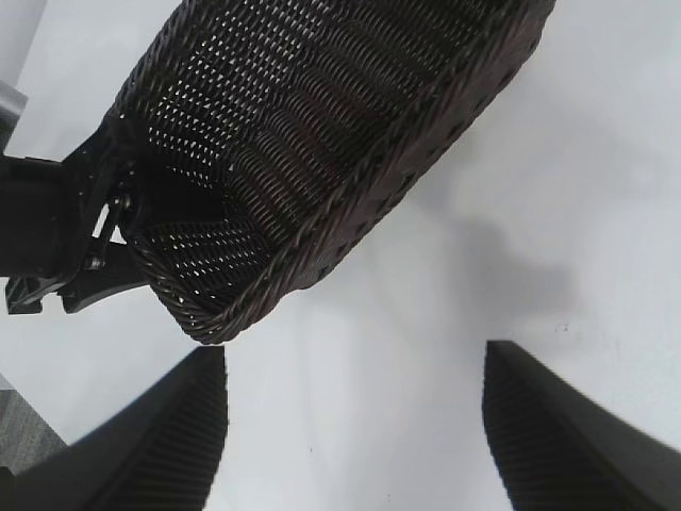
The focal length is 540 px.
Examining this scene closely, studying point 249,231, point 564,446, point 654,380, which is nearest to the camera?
point 564,446

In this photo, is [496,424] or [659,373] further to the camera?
[659,373]

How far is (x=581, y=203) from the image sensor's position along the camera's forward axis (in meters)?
0.31

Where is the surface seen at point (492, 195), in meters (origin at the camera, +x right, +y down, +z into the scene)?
(0.090, -0.029, 0.331)

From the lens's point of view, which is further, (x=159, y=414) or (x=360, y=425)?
(x=360, y=425)

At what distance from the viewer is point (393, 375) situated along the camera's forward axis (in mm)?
335

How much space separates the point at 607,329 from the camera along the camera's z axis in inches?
11.28

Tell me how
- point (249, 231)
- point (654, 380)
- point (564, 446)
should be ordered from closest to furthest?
1. point (564, 446)
2. point (654, 380)
3. point (249, 231)

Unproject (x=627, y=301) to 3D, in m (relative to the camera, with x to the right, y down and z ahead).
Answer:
(0.147, 0.030, 0.285)

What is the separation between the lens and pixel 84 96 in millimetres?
557

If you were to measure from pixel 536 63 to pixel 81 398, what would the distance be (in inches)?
16.87

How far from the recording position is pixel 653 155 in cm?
29.5

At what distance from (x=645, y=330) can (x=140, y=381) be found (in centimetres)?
35.3

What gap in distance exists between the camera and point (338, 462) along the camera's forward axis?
0.34 meters

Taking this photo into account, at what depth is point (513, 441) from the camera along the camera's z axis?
0.10m

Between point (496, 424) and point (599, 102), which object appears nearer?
point (496, 424)

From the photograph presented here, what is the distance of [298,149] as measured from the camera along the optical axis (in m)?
0.37

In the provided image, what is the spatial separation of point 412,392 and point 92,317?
298 mm

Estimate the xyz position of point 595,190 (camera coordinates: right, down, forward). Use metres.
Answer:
(0.139, -0.030, 0.305)

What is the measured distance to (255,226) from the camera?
1.236ft

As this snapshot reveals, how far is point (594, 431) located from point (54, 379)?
49.5 cm

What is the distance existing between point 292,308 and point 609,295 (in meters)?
0.20

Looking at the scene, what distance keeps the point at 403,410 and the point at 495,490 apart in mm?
64
